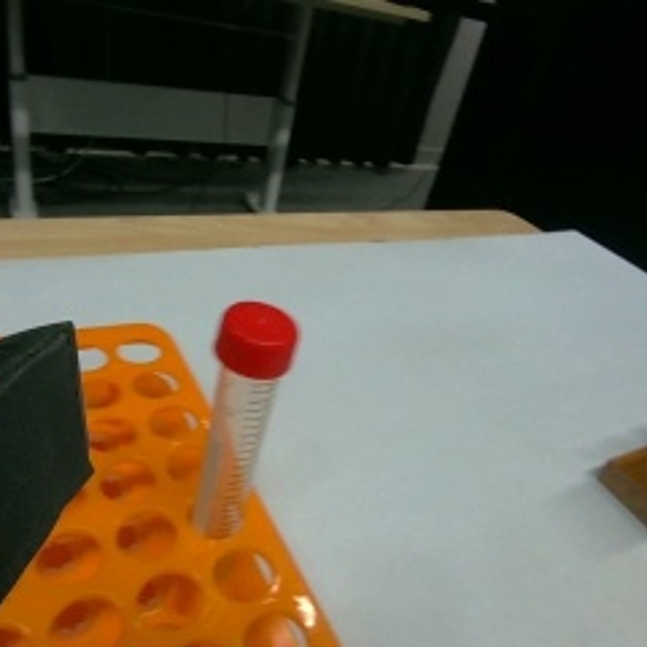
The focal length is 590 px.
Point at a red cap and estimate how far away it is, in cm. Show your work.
Location: (257, 338)
Edges: (219, 329), (291, 350)
Size in pixels = sqrt((291 - 219)^2 + (350 - 329)^2) = 75 px
Real size: about 1.9 cm
Depth = focal length * real size / size in pixels = 590 * 1.9 / 75 = 14.9 cm
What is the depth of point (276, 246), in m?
0.51
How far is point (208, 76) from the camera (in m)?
1.97
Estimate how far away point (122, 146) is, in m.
2.17
